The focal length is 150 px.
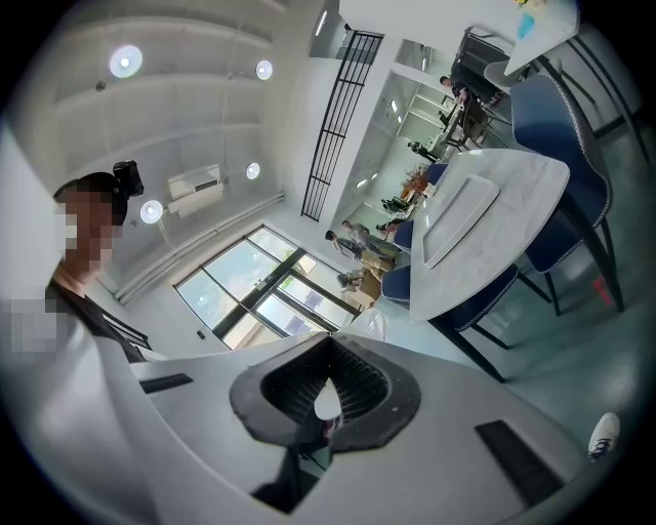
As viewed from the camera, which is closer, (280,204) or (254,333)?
(254,333)

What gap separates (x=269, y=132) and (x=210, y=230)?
3497mm

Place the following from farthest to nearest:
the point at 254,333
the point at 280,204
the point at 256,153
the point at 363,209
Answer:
1. the point at 363,209
2. the point at 280,204
3. the point at 256,153
4. the point at 254,333

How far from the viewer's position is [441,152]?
3966mm

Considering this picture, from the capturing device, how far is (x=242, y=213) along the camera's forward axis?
4.340 metres

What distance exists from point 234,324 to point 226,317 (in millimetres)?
269

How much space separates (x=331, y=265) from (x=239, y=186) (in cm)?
397.9

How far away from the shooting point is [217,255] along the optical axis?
3860 millimetres

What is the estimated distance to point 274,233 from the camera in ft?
16.201

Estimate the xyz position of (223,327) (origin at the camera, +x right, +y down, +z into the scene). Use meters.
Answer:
(-2.348, 1.547, 2.878)

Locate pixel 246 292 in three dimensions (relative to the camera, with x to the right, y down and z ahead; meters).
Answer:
(-2.085, 0.874, 3.555)

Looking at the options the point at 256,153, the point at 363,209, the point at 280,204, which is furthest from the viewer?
the point at 363,209

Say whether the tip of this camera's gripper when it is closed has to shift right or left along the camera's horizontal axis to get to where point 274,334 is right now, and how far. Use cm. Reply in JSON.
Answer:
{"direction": "left", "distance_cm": 125.2}

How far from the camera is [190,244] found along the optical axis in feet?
10.435

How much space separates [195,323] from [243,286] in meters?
1.428

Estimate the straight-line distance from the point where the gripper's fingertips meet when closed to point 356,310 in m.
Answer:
4.243

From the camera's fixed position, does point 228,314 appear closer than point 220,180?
Yes

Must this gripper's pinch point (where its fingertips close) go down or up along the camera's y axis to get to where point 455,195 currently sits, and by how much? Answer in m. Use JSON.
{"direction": "up", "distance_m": 0.332}

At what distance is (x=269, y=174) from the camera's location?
16.349ft

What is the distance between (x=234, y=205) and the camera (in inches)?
177.63

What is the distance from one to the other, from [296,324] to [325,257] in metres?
2.063

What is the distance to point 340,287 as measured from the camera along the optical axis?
4.356 metres

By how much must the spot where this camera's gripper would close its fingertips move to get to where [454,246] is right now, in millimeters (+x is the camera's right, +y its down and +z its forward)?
(438, -92, 348)

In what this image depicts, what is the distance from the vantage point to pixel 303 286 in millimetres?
4135

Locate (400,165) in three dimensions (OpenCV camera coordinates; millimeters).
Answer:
(2842, -3741, 5465)

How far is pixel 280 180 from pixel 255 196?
1050 millimetres

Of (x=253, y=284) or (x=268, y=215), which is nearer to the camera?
(x=253, y=284)
